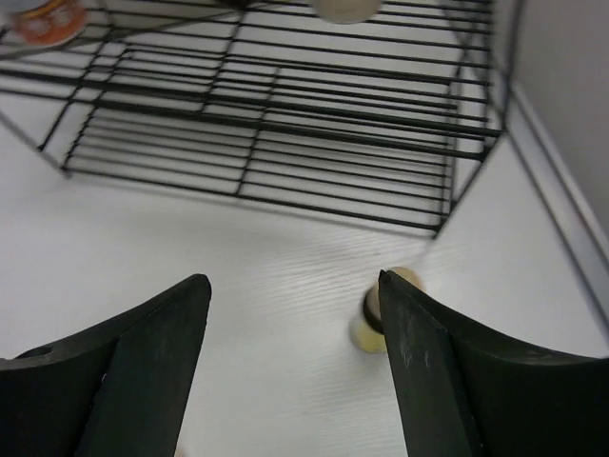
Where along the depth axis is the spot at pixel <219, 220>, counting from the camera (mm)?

404 mm

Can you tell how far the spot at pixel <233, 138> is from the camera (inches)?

17.4 in

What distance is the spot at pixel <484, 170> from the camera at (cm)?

41.6 cm

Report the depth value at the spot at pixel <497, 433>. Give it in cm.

6.2 cm

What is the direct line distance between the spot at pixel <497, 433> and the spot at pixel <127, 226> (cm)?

41.5 cm

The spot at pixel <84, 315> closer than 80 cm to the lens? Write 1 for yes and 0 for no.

1

